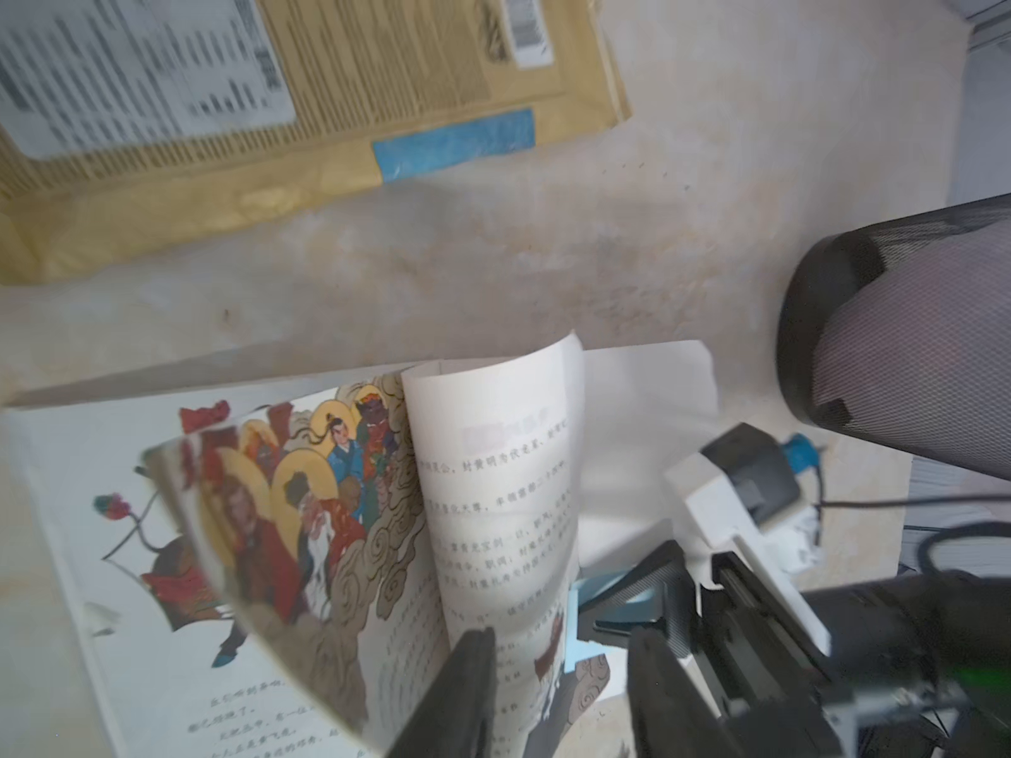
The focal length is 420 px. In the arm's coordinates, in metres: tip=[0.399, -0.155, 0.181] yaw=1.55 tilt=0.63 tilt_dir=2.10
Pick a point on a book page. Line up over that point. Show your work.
Book page: at (495, 419)
Spot straight below the gripper: (405, 472)
Gap right in the image ≈ 0.026 m
Gap up in the image ≈ 0.029 m
Image right, in the arm's axes = (cos(yaw), sin(yaw)) = (cos(1.55), sin(1.55)) = (0.021, 1.000)
Image up, in the arm's axes = (-sin(yaw), cos(yaw)) = (-1.000, 0.021)
Move = gap right × image right + gap up × image up = 0.026 × (0.021, 1.000) + 0.029 × (-1.000, 0.021) = (-0.028, 0.027) m
Target = tip + move = (0.399, -0.155) + (-0.028, 0.027) = (0.371, -0.128) m
Length of the move = √((-0.028)² + 0.027²) = 0.039 m
Lined up before the move (within 0.02 m)? 0.039 ≥ 0.02, so no
